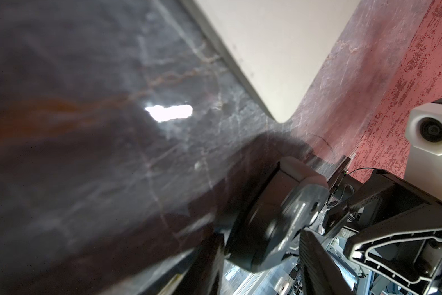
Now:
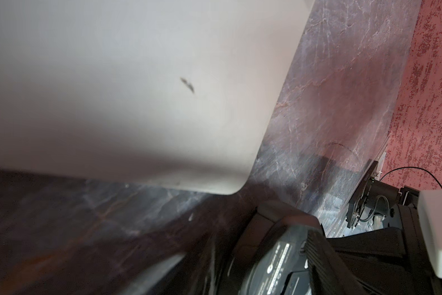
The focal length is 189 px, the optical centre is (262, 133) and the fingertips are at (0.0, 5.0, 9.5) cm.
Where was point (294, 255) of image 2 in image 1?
[305, 214]
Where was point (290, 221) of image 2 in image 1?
[311, 181]
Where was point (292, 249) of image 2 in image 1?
[306, 208]
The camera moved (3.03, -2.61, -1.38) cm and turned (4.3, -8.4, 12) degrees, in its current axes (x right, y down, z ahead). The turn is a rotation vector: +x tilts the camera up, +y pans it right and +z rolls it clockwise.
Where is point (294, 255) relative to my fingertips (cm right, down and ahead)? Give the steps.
Same point in image 1: (305, 214)
Lens distortion: small
Without the rotation = (305, 214) rotated by (-4.3, 8.4, -12) degrees = (357, 221)
Disparity in x = 357 - 294 = 63 px
Pixels from centre = 357 - 262 = 95 px
Depth = (focal length * move right - pixels from centre * move ahead) / disparity = (189 * 3.03 - 95 * (-1.38)) / 63 = (572.67 - (-131.1)) / 63 = 703.77 / 63 = 11.2 cm
Right of the camera: about 1.9 cm
Down from the camera: about 6.7 cm
Offset = (right, down, depth) - fingertips = (1.9, 6.7, 11.2) - (0.0, 5.0, 9.5) = (1.9, 1.7, 1.7) cm
Between the fingers? no
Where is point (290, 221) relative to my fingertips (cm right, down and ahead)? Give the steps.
Same point in image 1: (311, 181)
Lens distortion: small
Without the rotation = (311, 181) rotated by (-4.3, 8.4, -12) degrees = (355, 184)
Disparity in x = 355 - 290 = 65 px
Pixels from centre = 355 - 262 = 93 px
Depth = (focal length * move right - pixels from centre * move ahead) / disparity = (189 * 3.03 - 93 * (-1.38)) / 65 = (572.67 - (-128.34)) / 65 = 701.01 / 65 = 10.8 cm
Right of the camera: about 1.6 cm
Down from the camera: about 4.7 cm
Offset = (right, down, depth) - fingertips = (1.6, 4.7, 10.8) - (0.0, 5.0, 9.5) = (1.6, -0.3, 1.3) cm
Between the fingers? maybe
